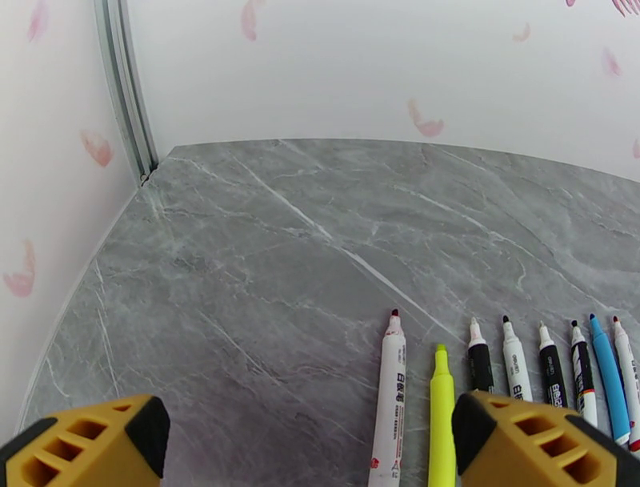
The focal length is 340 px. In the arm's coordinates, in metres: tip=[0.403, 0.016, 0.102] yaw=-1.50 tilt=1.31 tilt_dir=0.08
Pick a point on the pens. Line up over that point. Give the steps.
Pens: pixel (481, 368)
Going straight down, the gripper lands at: (321, 469)
Error right in the picture ≈ 0.102 m
Error up in the picture ≈ 0.051 m
Picture right, in the arm's axes = (cos(yaw), sin(yaw)) = (cos(-1.50), sin(-1.50)) = (0.071, -0.997)
Picture up, in the arm's axes = (-sin(yaw), cos(yaw)) = (0.997, 0.071)
Move = error right × picture right + error up × picture up = 0.102 × (0.071, -0.997) + 0.051 × (0.997, 0.071) = (0.058, -0.098) m
New position = tip + move = (0.403, 0.016) + (0.058, -0.098) = (0.461, -0.082) m
Distance to move = √(0.058² + (-0.098)²) = 0.114 m
Lined up before moving (within 0.02 m)? 0.114 ≥ 0.02, so no
